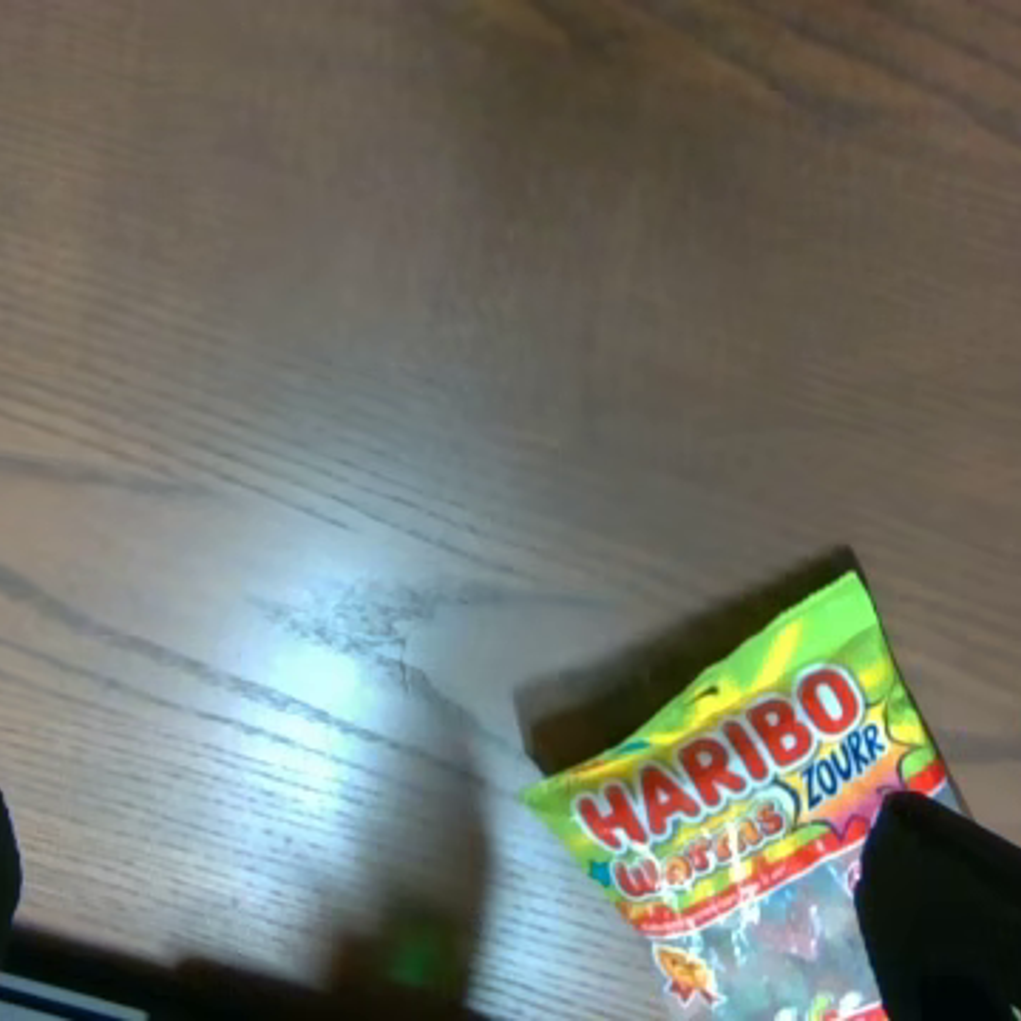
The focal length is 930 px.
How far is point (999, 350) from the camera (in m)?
0.32
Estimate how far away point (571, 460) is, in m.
0.33
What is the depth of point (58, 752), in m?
0.37
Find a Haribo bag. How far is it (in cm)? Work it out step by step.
Pixel: (716, 818)
Opposite edges: (651, 939), (932, 746)
Span in the image = √((932 − 651)² + (939 − 746)²) = 341 px
Physical span ≈ 12.4 cm
Distance = focal length × physical span ÷ span in the image = 930 × 12.4 ÷ 341 = 33.8 cm
